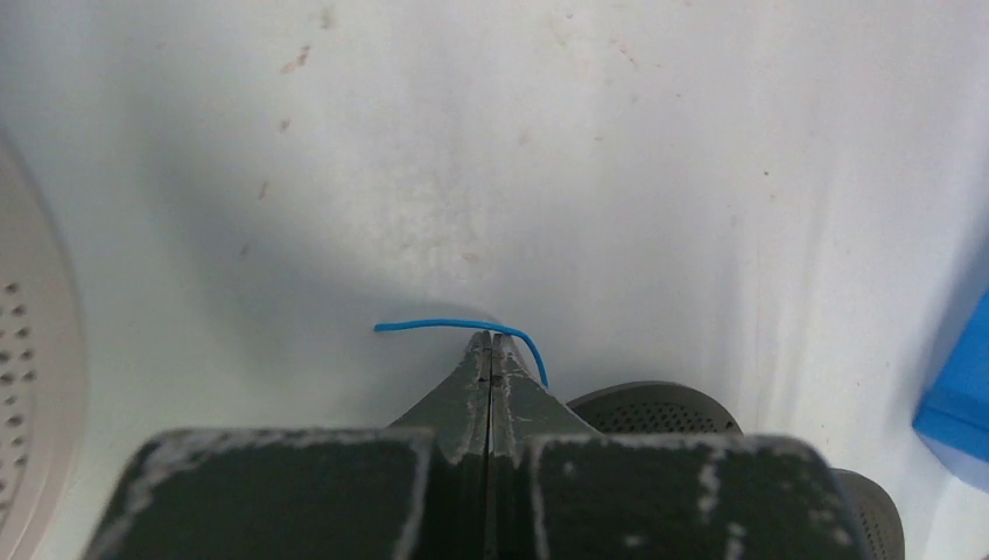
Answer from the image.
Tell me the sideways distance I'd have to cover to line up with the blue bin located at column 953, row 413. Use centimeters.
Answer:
28.6 cm to the right.
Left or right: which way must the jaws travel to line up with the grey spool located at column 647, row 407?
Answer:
Right.
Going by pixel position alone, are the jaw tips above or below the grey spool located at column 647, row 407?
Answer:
Above.
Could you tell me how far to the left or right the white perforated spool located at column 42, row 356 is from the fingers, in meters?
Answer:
0.089 m to the left.
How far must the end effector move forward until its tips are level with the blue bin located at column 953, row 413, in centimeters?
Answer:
5.5 cm.
